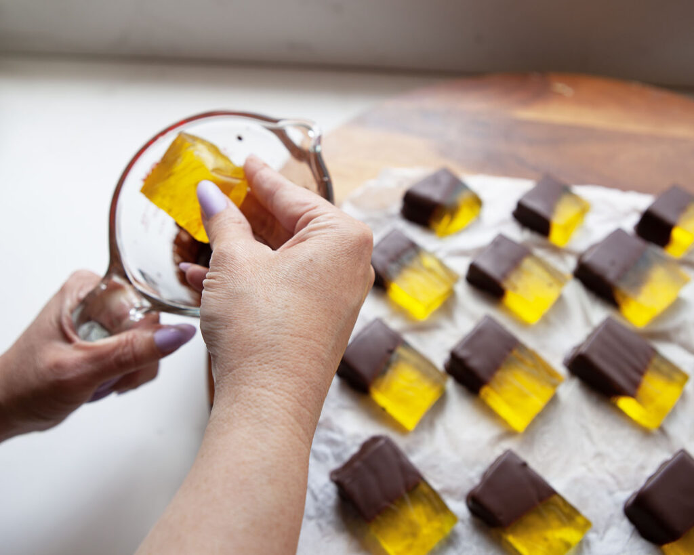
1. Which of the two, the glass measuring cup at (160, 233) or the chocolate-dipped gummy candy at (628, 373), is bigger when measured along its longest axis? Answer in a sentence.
my pick is the glass measuring cup
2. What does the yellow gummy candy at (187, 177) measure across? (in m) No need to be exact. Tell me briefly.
Best guess: 0.04 metres.
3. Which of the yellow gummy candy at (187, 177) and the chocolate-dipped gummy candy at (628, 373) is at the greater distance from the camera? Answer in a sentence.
The farther one is the chocolate-dipped gummy candy.
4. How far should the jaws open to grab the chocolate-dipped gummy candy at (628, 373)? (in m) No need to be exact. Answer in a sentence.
I'd estimate 0.04 metres.
